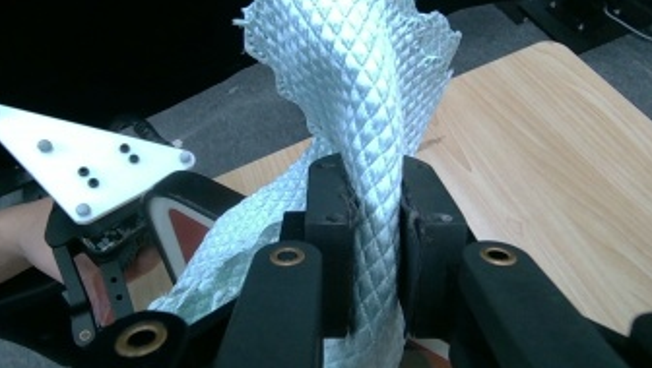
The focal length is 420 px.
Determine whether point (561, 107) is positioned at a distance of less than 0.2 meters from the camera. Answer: No
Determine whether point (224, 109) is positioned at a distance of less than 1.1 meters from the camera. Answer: No
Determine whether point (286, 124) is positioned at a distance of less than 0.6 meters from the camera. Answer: No
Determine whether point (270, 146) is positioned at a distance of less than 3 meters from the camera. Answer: Yes
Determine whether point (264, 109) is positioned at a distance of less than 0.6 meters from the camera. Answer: No
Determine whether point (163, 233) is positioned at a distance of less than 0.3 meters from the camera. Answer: Yes
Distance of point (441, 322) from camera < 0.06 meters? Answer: No
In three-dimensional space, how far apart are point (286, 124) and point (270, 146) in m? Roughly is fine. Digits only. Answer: 0.1
